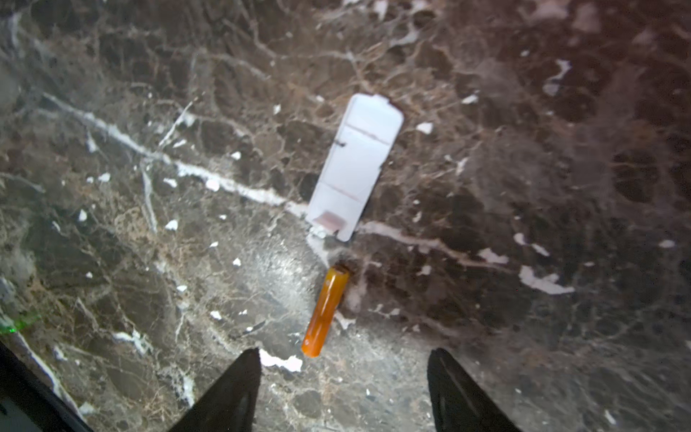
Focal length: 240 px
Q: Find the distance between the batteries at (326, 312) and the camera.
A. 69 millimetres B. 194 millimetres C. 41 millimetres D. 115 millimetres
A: D
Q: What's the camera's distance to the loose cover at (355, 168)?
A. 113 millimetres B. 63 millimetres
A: A
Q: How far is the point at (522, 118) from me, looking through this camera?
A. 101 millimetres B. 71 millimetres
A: A
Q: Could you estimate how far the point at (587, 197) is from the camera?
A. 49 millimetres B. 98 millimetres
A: B
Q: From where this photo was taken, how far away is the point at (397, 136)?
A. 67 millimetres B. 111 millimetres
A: B
